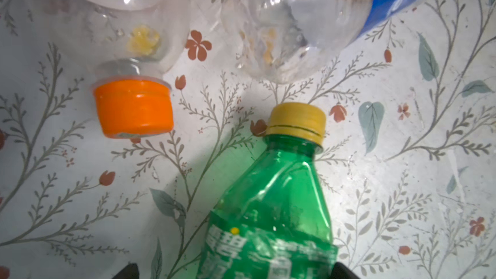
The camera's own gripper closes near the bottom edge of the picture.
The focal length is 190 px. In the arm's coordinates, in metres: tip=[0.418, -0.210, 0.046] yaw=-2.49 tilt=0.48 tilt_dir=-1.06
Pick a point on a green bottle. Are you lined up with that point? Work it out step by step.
Green bottle: at (269, 254)
Where the gripper would land: (232, 276)
Error right in the picture ≈ 0.014 m
Error up in the picture ≈ 0.015 m
Picture right, in the arm's axes = (cos(yaw), sin(yaw)) = (cos(-2.49), sin(-2.49)) = (-0.795, -0.606)
Picture up, in the arm's axes = (-sin(yaw), cos(yaw)) = (0.606, -0.795)
Move = error right × picture right + error up × picture up = 0.014 × (-0.795, -0.606) + 0.015 × (0.606, -0.795) = (-0.002, -0.020) m
Target = tip + move = (0.418, -0.210) + (-0.002, -0.020) = (0.416, -0.230) m
Length of the move = √((-0.002)² + (-0.020)²) = 0.02010 m
Lined up (within 0.02 m)? 0.02010 ≥ 0.02, so no
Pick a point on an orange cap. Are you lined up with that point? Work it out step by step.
Orange cap: at (134, 104)
Where the gripper would land: (232, 276)
Error right in the picture ≈ -0.040 m
Error up in the picture ≈ 0.072 m
Picture right, in the arm's axes = (cos(yaw), sin(yaw)) = (cos(-2.49), sin(-2.49)) = (-0.795, -0.606)
Picture up, in the arm's axes = (-sin(yaw), cos(yaw)) = (0.606, -0.795)
Move = error right × picture right + error up × picture up = -0.040 × (-0.795, -0.606) + 0.072 × (0.606, -0.795) = (0.075, -0.033) m
Target = tip + move = (0.418, -0.210) + (0.075, -0.033) = (0.493, -0.243) m
Length of the move = √(0.075² + (-0.033)²) = 0.082 m
Lined up (within 0.02 m)? 0.082 ≥ 0.02, so no
